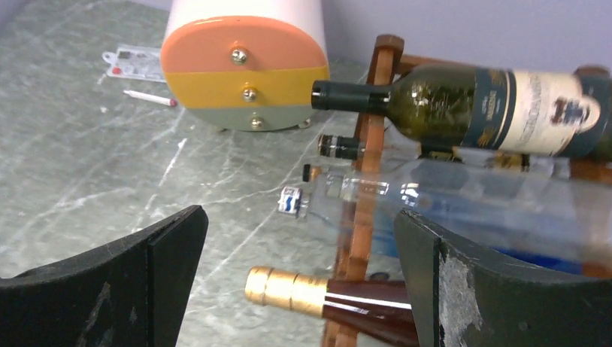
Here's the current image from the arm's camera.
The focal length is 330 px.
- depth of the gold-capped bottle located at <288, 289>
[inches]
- 9.4in
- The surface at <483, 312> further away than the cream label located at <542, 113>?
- nope
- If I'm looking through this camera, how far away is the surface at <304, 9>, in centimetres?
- 41.1cm
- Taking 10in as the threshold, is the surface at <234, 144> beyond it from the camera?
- yep
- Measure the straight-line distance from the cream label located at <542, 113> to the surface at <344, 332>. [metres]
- 0.234m
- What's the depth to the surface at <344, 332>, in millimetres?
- 246mm
